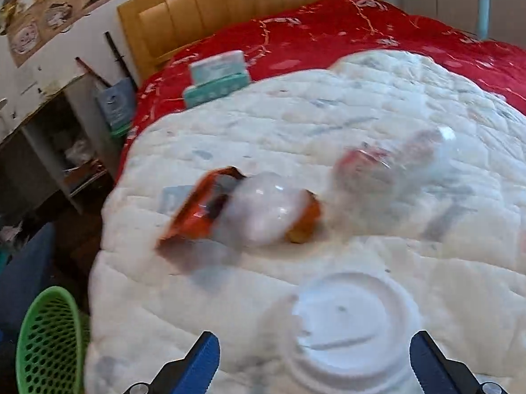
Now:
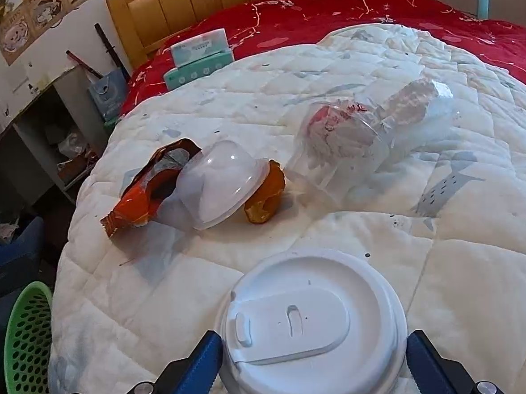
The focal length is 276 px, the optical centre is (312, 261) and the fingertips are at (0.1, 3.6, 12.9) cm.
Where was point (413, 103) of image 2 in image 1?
[424, 147]
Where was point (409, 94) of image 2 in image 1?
[420, 139]
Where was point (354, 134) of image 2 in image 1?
[378, 175]
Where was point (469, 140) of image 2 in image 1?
[466, 174]
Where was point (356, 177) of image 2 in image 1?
[378, 208]
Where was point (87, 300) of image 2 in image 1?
[137, 305]
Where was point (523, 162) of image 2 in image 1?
[511, 192]
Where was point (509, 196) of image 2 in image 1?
[497, 224]
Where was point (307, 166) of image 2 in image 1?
[338, 197]
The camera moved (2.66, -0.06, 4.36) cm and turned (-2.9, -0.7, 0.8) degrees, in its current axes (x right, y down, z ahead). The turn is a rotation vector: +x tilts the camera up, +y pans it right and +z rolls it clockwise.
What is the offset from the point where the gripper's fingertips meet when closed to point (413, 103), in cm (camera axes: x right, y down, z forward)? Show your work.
Same point in image 1: (424, 147)
Lens distortion: too large to triangulate
Estimated depth ≈ 15.0 cm
Right of the camera ≈ 6.6 cm
Down from the camera ≈ -10.4 cm
From the fingertips = (right, down, depth) − fingertips = (6.6, -10.4, 15.0) − (0.1, 3.6, 12.9) = (6.5, -14.0, 2.1) cm
Is that point where the fingertips would close? no
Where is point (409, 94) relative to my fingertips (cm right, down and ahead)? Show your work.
Same point in image 1: (420, 139)
Lens distortion: too large to triangulate
Estimated depth ≈ 15.0 cm
Right of the camera ≈ 6.4 cm
Down from the camera ≈ -11.1 cm
From the fingertips = (right, down, depth) − fingertips = (6.4, -11.1, 15.0) − (0.1, 3.6, 12.9) = (6.3, -14.7, 2.1) cm
Is that point where the fingertips would close? no
